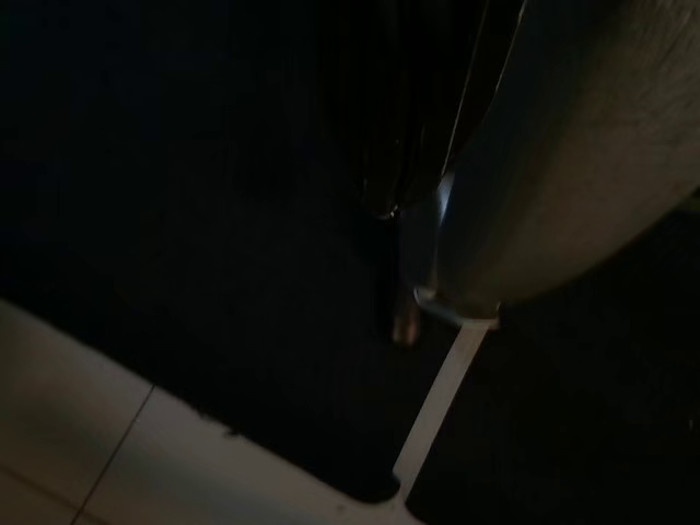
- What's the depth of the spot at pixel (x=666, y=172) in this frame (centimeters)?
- Somewhere near 10.7 centimeters.
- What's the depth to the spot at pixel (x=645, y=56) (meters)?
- Roughly 0.089 meters from the viewpoint.
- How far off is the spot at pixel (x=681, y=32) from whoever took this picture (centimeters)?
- About 8.1 centimeters from the camera.
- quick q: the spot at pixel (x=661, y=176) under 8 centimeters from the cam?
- no
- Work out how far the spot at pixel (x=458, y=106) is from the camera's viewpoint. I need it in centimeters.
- 7.4 centimeters, roughly.
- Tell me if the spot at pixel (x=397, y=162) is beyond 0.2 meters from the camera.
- no
